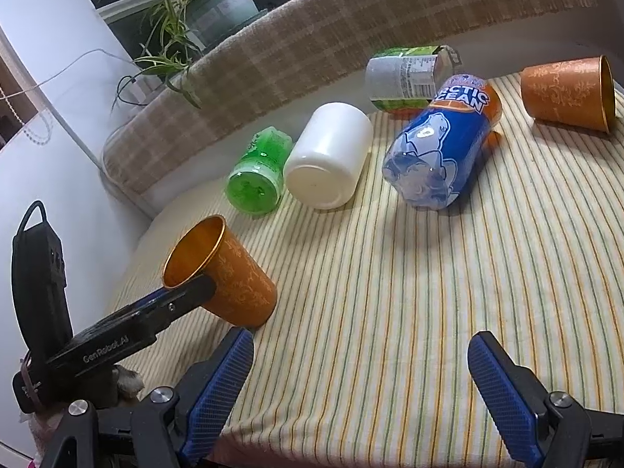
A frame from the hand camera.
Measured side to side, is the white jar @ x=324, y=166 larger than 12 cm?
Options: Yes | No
No
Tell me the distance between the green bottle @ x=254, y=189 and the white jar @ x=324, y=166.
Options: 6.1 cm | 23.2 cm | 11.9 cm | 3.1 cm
11.9 cm
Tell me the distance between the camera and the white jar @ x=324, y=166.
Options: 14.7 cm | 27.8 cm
27.8 cm
